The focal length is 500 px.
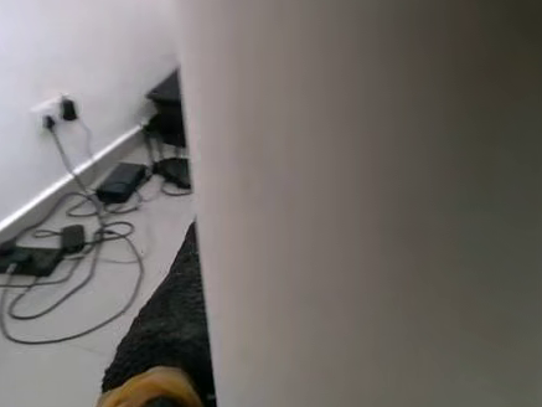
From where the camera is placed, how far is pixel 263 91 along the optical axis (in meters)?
0.048

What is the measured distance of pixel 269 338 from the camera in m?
0.058

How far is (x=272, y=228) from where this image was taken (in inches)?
2.08

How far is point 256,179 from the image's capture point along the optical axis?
0.052 m

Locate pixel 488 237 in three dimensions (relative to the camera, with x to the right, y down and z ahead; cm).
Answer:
(2.0, 0.3, 4.6)

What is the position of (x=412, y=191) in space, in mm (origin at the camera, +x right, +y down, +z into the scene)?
(13, -1, 46)

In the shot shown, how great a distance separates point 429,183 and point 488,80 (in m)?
0.010

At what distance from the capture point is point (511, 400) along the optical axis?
6.0 cm

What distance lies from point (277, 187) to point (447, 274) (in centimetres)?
1.9

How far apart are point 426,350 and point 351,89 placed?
0.032 meters

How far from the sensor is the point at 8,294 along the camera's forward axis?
1.285 metres

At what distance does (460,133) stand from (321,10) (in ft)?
0.053

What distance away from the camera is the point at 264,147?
50 millimetres

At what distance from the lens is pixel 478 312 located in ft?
0.170

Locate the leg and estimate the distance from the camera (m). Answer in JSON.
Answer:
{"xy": [423, 181], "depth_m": 0.045}
